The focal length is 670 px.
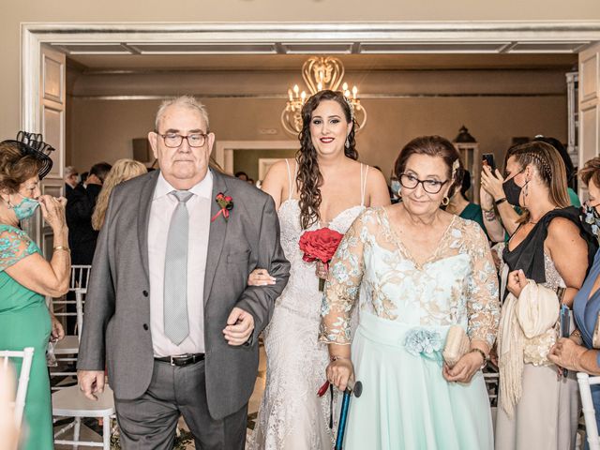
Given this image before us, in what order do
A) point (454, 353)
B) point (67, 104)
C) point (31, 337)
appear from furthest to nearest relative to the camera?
point (67, 104), point (31, 337), point (454, 353)

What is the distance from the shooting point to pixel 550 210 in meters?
3.00

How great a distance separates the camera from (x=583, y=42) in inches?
213

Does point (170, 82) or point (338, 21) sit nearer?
point (338, 21)

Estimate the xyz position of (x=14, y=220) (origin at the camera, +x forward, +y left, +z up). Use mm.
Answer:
(3084, 1312, 19)

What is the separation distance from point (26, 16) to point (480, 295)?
4.44 metres

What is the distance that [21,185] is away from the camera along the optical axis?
3.09 metres

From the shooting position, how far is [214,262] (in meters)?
2.47

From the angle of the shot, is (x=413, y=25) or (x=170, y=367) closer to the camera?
(x=170, y=367)

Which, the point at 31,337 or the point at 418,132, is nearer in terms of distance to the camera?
the point at 31,337

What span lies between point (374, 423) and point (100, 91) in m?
10.3

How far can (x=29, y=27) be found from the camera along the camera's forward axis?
5.29 meters

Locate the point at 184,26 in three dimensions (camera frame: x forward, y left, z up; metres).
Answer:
(5.25, 0.91, 1.55)

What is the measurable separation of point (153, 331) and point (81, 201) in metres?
3.51

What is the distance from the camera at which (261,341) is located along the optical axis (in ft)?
26.3

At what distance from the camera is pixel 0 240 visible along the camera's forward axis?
9.45 ft

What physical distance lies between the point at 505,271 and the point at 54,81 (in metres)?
4.22

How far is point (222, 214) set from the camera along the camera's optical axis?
100.0 inches

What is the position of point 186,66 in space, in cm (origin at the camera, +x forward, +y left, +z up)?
(1097, 186, 260)

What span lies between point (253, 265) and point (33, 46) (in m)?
3.70

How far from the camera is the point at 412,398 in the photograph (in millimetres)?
2389

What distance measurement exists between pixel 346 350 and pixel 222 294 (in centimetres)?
53

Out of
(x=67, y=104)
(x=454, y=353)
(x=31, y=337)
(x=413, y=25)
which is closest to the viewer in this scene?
(x=454, y=353)
